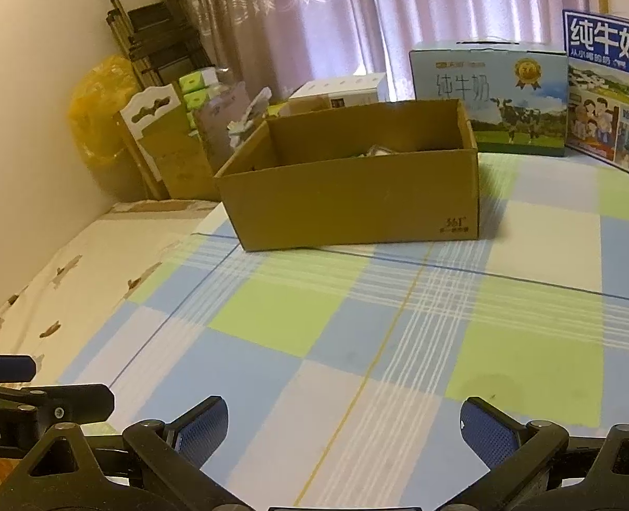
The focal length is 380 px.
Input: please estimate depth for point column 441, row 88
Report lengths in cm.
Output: 61.1 centimeters.
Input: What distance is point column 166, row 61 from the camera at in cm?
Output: 175.1 centimeters.
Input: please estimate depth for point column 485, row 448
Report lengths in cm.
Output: 9.4 centimeters.
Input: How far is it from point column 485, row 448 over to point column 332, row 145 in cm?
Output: 61.5 centimeters.
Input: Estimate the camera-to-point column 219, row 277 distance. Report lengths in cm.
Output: 54.3 centimeters.
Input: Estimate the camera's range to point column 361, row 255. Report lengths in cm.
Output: 50.4 centimeters.
